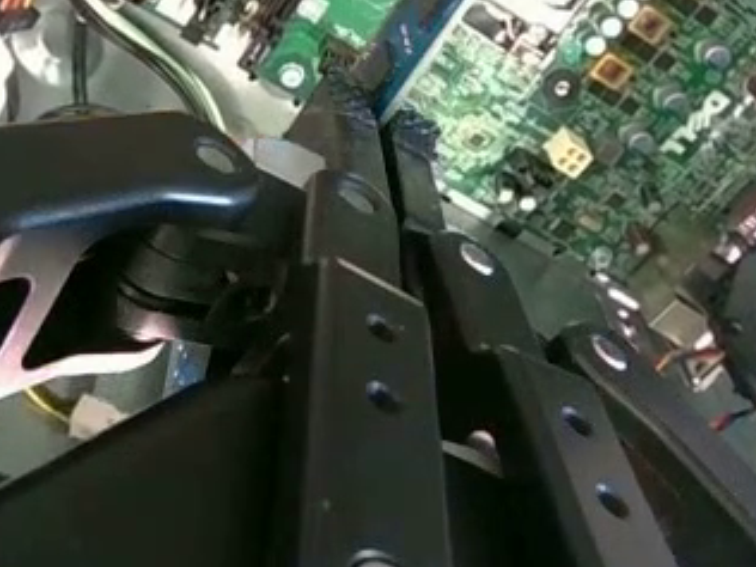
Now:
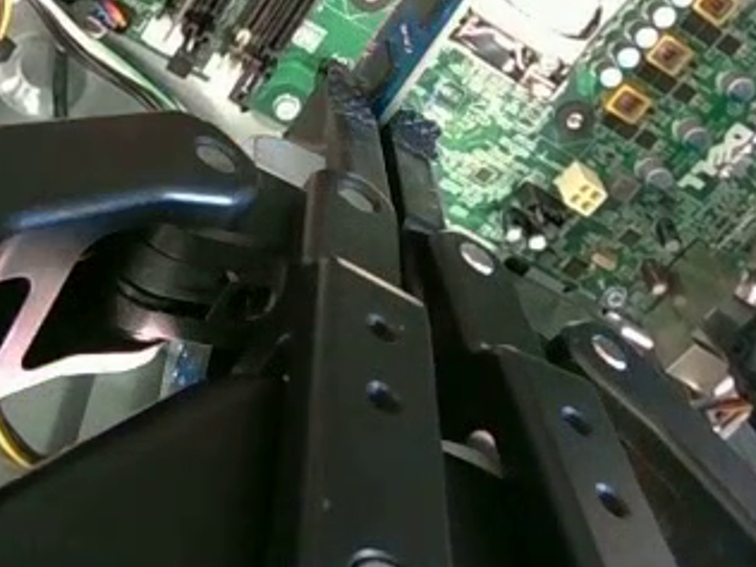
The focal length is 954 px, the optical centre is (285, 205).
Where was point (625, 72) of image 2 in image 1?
[609, 41]
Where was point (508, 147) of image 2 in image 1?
[499, 113]
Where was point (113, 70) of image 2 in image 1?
[130, 40]
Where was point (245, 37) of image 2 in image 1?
[253, 7]
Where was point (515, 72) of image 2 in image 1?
[506, 42]
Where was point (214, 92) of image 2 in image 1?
[224, 60]
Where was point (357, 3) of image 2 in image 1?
out of view
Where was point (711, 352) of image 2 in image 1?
[692, 308]
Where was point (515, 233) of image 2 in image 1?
[507, 195]
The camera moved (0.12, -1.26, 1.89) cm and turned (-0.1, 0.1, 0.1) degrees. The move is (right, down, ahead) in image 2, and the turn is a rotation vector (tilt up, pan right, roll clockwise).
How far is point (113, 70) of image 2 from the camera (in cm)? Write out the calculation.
Match in image 1: (130, 40)
Lens distortion: small
Corrected for the turn = (130, 40) rotated by (0.1, -0.1, -0.1) degrees = (128, 39)
Shift in y = 39 - 70 = -31 px
Pixels from centre = 39 - 205 = -166 px
Depth = (focal length * move down - pixels from centre * move ahead) / shift = (954 * (-1.26) - (-166) * 1.89) / (-31) = (-1202.04 - (-313.74)) / (-31) = -888.3 / (-31) = 28.7 cm
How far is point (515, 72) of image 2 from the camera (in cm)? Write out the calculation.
Match in image 1: (506, 42)
Lens distortion: small
Corrected for the turn = (506, 42) rotated by (0.1, -0.1, -0.1) degrees = (504, 40)
Shift in y = 40 - 72 = -32 px
Pixels from centre = 40 - 205 = -165 px
Depth = (focal length * move down - pixels from centre * move ahead) / shift = (954 * (-1.26) - (-165) * 1.89) / (-32) = (-1202.04 - (-311.85)) / (-32) = -890.19 / (-32) = 27.8 cm
